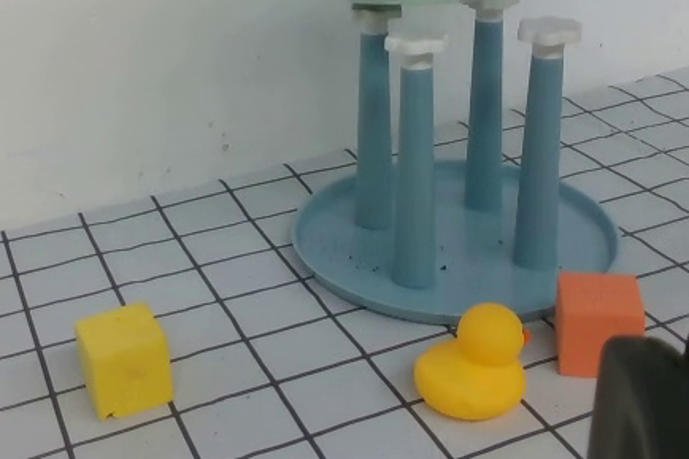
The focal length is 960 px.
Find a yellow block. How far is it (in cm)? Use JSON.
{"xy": [121, 343], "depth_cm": 42.5}
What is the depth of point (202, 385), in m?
0.452
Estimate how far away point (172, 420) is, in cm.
43.0
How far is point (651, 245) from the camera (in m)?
0.561
